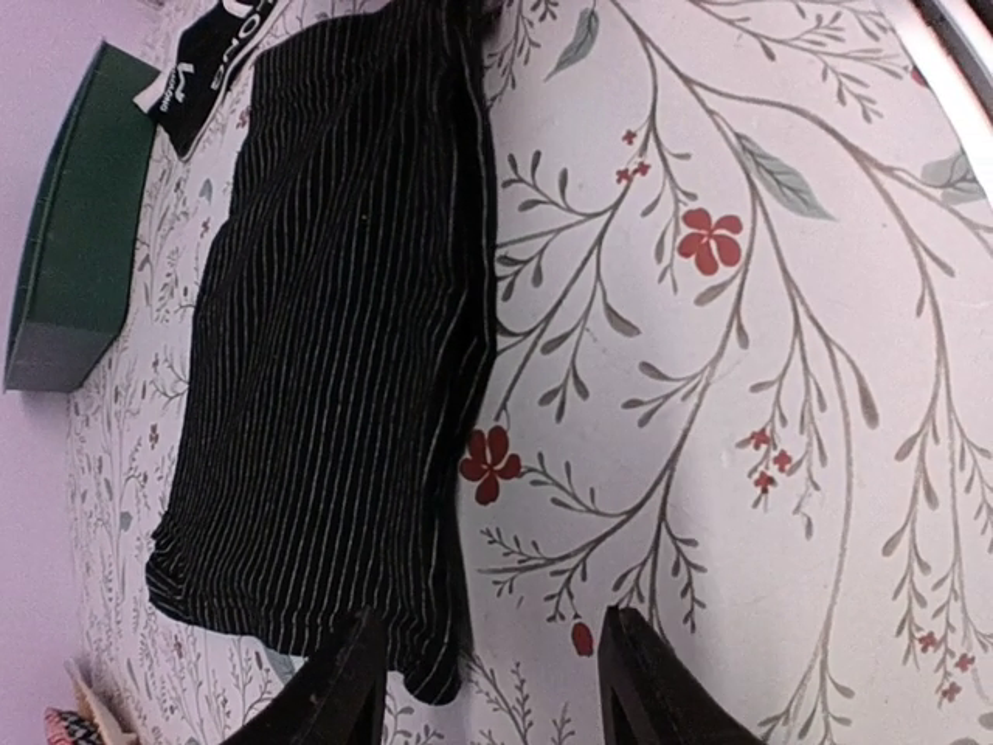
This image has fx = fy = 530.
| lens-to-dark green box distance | 29.8 centimeters |
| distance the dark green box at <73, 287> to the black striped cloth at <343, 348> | 29.3 centimeters |
